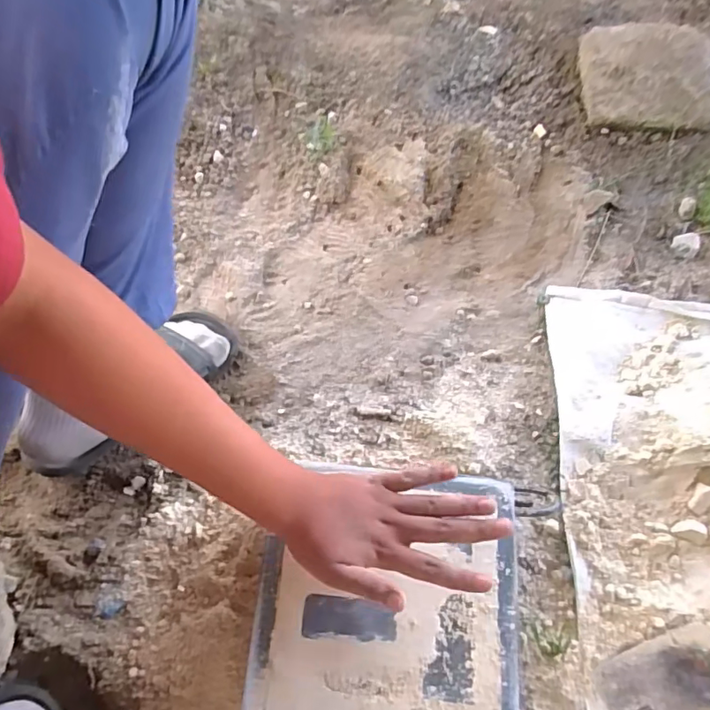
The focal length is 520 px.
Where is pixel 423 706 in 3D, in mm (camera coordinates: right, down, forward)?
(59, 303, 432)

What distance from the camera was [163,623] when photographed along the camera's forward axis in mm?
540

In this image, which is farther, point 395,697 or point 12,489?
point 12,489

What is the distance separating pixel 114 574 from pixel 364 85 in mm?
813

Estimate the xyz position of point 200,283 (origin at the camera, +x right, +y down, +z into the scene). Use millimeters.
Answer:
(-222, -102, 762)

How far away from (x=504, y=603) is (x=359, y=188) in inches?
24.46

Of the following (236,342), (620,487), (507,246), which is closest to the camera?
(620,487)

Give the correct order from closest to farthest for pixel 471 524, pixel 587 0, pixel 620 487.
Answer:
1. pixel 471 524
2. pixel 620 487
3. pixel 587 0

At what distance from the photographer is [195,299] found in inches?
29.56

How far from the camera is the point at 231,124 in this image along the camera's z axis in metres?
0.87

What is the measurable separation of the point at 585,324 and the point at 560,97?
0.42 metres

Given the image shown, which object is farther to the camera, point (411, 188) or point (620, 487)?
point (411, 188)

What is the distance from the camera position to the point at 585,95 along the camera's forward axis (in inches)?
34.94

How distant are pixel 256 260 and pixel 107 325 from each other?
0.47m

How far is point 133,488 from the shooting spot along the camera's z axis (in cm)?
61.1

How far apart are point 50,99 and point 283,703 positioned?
1.561ft

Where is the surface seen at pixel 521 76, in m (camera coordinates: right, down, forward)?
(0.288, -0.480, 0.959)

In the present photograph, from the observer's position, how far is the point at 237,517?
57.9 centimetres

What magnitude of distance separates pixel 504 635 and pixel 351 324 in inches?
16.82

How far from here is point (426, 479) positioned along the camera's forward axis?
1.511 ft

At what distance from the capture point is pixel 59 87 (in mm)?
322

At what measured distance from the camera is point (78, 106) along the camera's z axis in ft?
1.08

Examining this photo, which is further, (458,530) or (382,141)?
(382,141)
